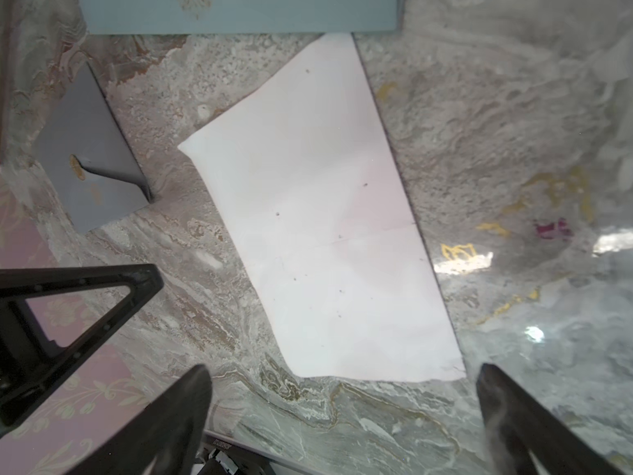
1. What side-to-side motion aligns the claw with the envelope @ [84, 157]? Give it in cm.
Left 25.5 cm.
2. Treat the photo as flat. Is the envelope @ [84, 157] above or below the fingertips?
Above.
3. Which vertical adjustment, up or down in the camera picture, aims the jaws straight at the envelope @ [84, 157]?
Up.
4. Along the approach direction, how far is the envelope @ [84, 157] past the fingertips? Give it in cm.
20.5 cm.
